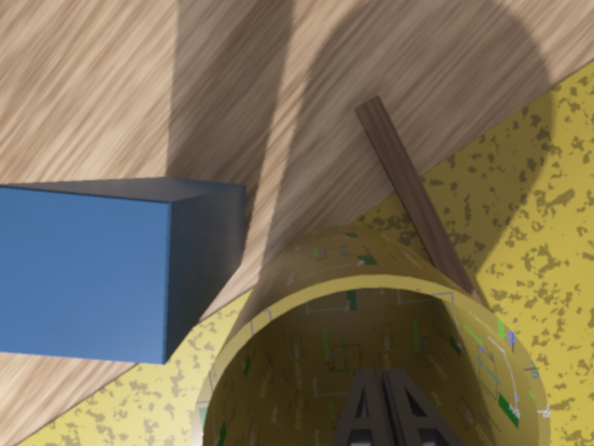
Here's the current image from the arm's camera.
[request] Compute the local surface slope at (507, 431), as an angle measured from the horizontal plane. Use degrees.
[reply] 90°
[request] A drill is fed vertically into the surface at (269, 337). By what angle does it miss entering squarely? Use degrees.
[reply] 0°
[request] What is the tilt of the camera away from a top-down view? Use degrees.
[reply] 8°
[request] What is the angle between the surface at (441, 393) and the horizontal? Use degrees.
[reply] 89°
